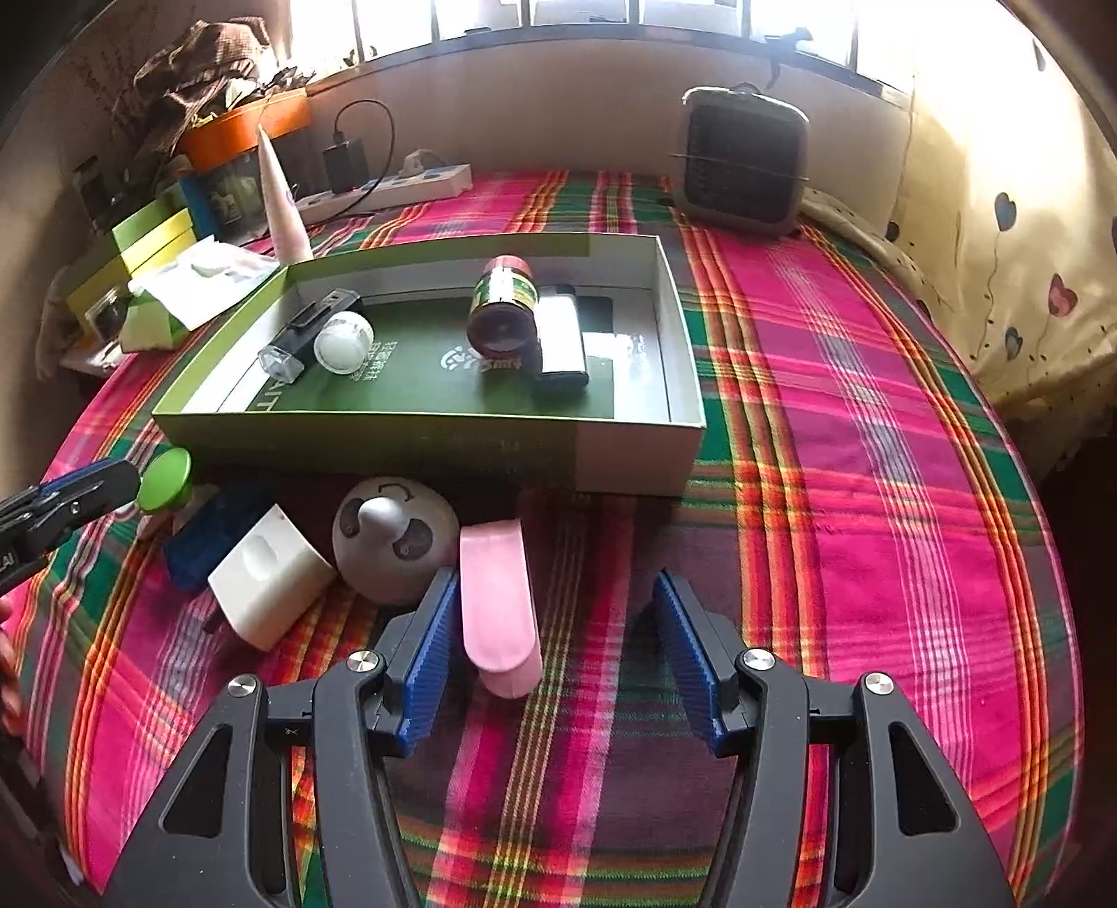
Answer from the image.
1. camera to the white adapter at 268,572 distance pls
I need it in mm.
Its depth is about 109 mm.
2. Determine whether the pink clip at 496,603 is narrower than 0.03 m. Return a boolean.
True
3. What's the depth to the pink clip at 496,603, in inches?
It's 4.0 in away.
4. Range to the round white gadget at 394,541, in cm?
That's 11.7 cm.
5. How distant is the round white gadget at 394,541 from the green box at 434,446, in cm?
About 3.4 cm apart.
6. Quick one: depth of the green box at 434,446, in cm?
The depth is 13.4 cm.
